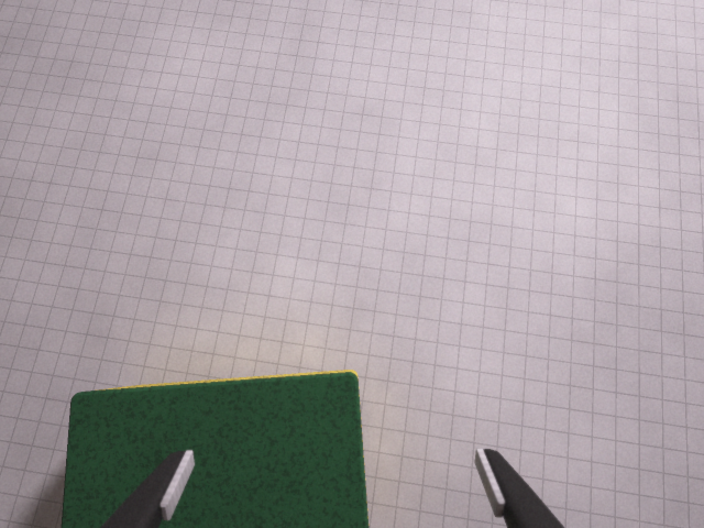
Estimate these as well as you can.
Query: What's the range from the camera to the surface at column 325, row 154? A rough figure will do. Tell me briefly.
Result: Depth: 19cm.
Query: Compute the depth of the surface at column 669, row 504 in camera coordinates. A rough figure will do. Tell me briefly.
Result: The surface at column 669, row 504 sits about 15cm away.
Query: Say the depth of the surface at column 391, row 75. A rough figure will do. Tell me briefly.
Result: It's 20cm away.
